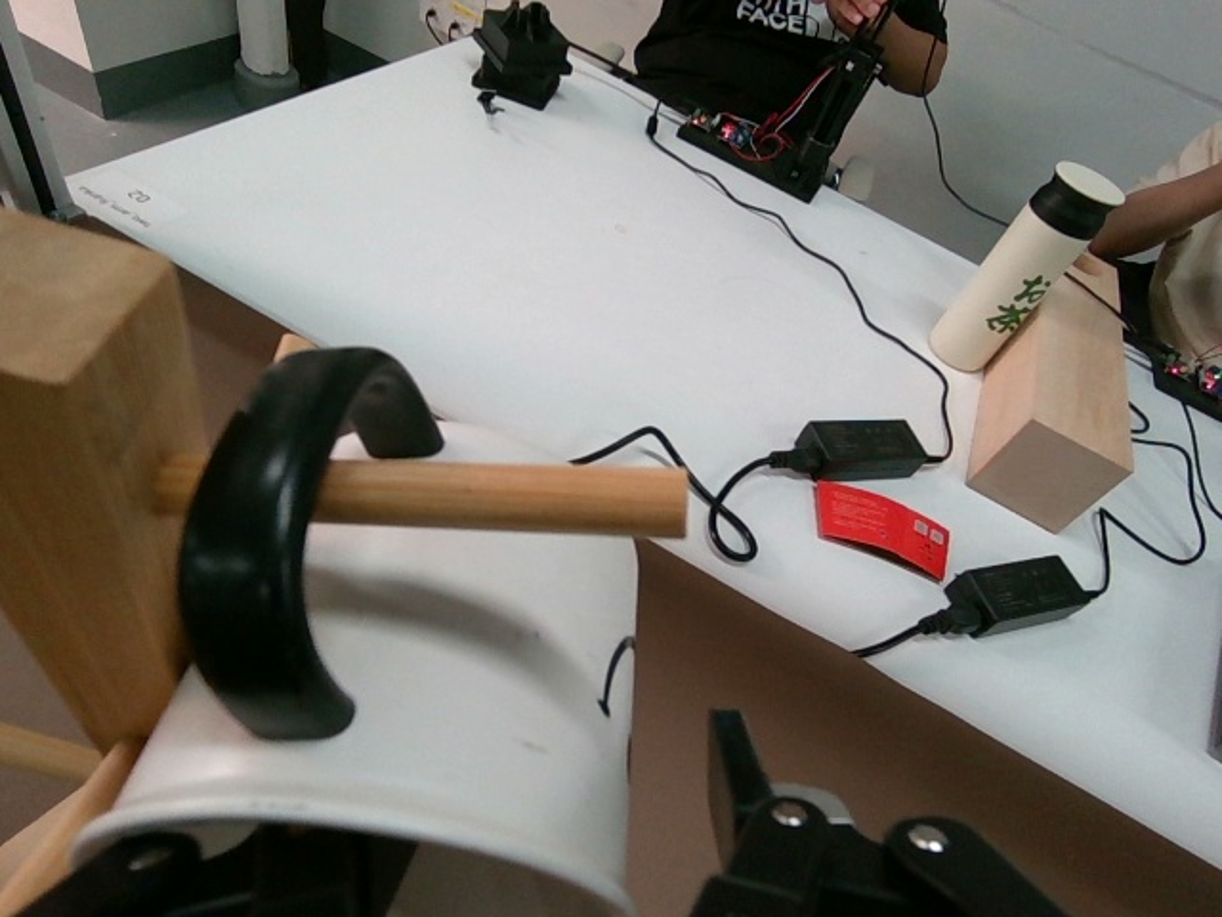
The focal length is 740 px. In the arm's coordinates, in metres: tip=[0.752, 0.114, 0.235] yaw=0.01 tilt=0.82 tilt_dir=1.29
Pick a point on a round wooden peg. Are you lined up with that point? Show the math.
Round wooden peg: pixel (497, 497)
Spot straight below the gripper: (570, 746)
Error right in the picture: about -0.030 m
Error up in the picture: about 0.004 m
Picture right, in the arm's axes = (cos(yaw), sin(yaw)) = (cos(0.01), sin(0.01)) = (1.000, 0.010)
Picture up, in the arm's axes = (-sin(yaw), cos(yaw)) = (-0.010, 1.000)
Move = error right * picture right + error up * picture up = -0.030 * (1.000, 0.010) + 0.004 * (-0.010, 1.000) = (-0.030, 0.004) m
New position = tip + move = (0.752, 0.114) + (-0.030, 0.004) = (0.722, 0.118) m
Length of the move = sqrt((-0.030)^2 + 0.004^2) = 0.030 m
Lined up (within 0.02 m)? 0.030 >= 0.02, so no
